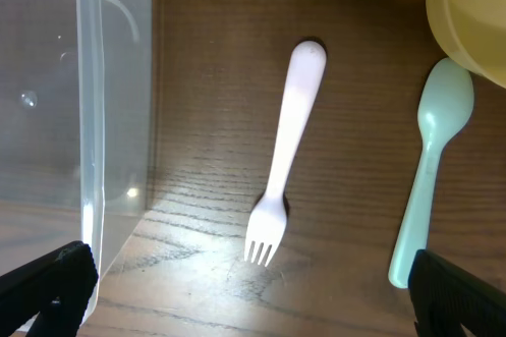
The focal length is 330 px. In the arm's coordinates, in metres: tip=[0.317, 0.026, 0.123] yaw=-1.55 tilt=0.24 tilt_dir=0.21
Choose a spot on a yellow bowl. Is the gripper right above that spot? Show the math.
Yellow bowl: at (500, 11)
Spot straight below the gripper: (257, 165)
Gap right in the picture ≈ 0.145 m
Gap up in the picture ≈ 0.098 m
Picture right, in the arm's axes = (cos(yaw), sin(yaw)) = (cos(-1.55), sin(-1.55)) = (0.021, -1.000)
Picture up, in the arm's axes = (-sin(yaw), cos(yaw)) = (1.000, 0.021)
Move = gap right × picture right + gap up × picture up = 0.145 × (0.021, -1.000) + 0.098 × (1.000, 0.021) = (0.101, -0.143) m
New position = tip + move = (0.317, 0.026) + (0.101, -0.143) = (0.418, -0.117) m
Length of the move = √(0.101² + (-0.143)²) = 0.175 m
Lined up (within 0.02 m)? 0.175 ≥ 0.02, so no
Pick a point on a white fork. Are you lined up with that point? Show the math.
White fork: at (267, 223)
Spot straight below the gripper: (257, 165)
Gap right in the picture ≈ 0.007 m
Gap up in the picture ≈ -0.039 m
Picture right, in the arm's axes = (cos(yaw), sin(yaw)) = (cos(-1.55), sin(-1.55)) = (0.021, -1.000)
Picture up, in the arm's axes = (-sin(yaw), cos(yaw)) = (1.000, 0.021)
Move = gap right × picture right + gap up × picture up = 0.007 × (0.021, -1.000) + (-0.039) × (1.000, 0.021) = (-0.039, -0.008) m
New position = tip + move = (0.317, 0.026) + (-0.039, -0.008) = (0.278, 0.018) m
Length of the move = √((-0.039)² + (-0.008)²) = 0.040 m
Lined up (within 0.02 m)? 0.040 ≥ 0.02, so no
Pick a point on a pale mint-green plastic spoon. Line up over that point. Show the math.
Pale mint-green plastic spoon: at (446, 106)
Spot straight below the gripper: (257, 165)
Gap right in the picture ≈ 0.116 m
Gap up in the picture ≈ 0.042 m
Picture right, in the arm's axes = (cos(yaw), sin(yaw)) = (cos(-1.55), sin(-1.55)) = (0.021, -1.000)
Picture up, in the arm's axes = (-sin(yaw), cos(yaw)) = (1.000, 0.021)
Move = gap right × picture right + gap up × picture up = 0.116 × (0.021, -1.000) + 0.042 × (1.000, 0.021) = (0.044, -0.115) m
New position = tip + move = (0.317, 0.026) + (0.044, -0.115) = (0.361, -0.089) m
Length of the move = √(0.044² + (-0.115)²) = 0.123 m
Lined up to begin with (within 0.02 m)? 0.123 ≥ 0.02, so no
